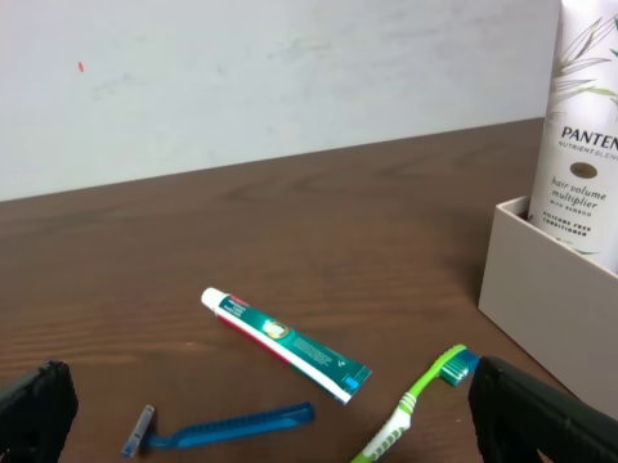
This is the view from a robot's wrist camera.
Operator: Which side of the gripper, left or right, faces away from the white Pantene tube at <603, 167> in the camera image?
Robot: Left
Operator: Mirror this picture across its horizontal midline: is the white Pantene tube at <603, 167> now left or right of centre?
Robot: Right
